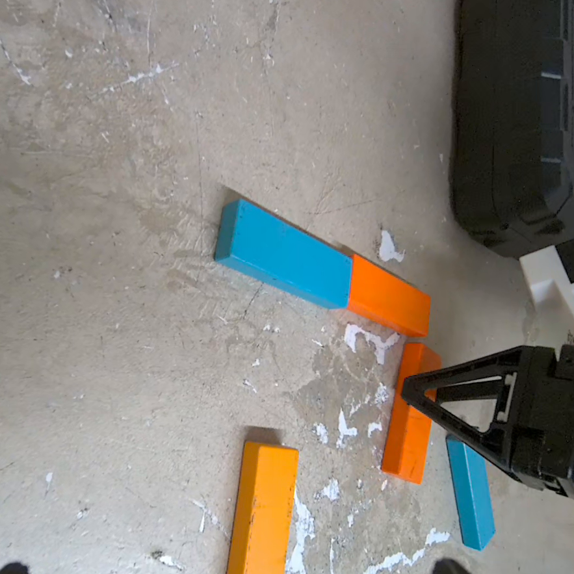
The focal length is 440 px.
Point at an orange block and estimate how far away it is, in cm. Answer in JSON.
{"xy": [268, 464], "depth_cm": 22.5}
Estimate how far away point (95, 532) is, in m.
0.18
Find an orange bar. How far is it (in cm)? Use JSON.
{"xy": [411, 423], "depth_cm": 30.3}
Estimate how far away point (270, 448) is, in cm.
22.6
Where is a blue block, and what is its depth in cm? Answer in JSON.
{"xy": [264, 247], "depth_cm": 22.6}
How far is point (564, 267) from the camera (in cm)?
27.0
